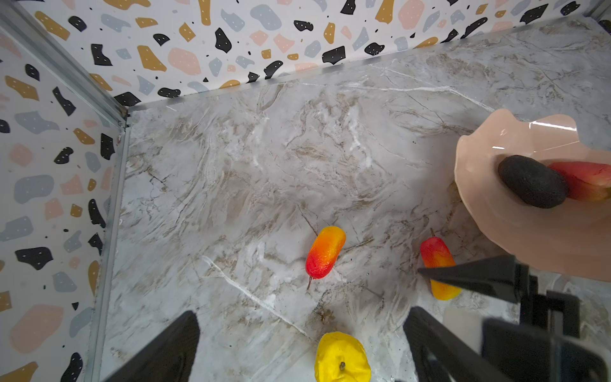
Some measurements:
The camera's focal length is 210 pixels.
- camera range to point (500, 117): 347 millimeters
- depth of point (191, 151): 435 millimeters
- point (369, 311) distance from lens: 313 millimeters
